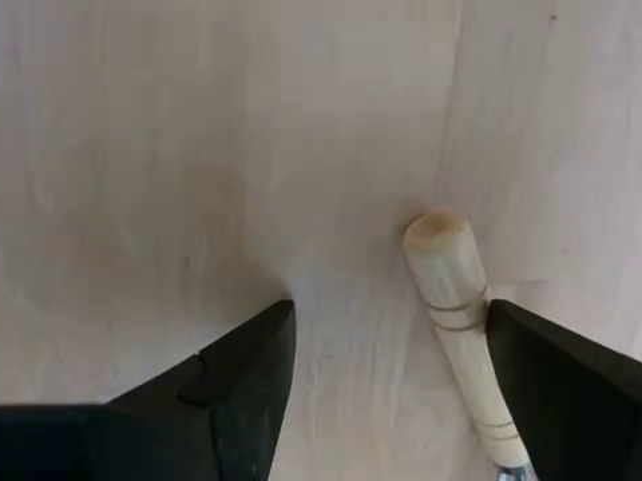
Where along the depth axis is pixel (503, 445), counting from the camera (mm)? 133
the depth at pixel (138, 34) (mm)? 80
What's the camera's distance to pixel (510, 211) (mm)? 118
Give the depth of pixel (264, 76) relative to the camera. [mm] 88
I'm checking: pixel (211, 98) further than 40 millimetres from the camera? Return a boolean. True
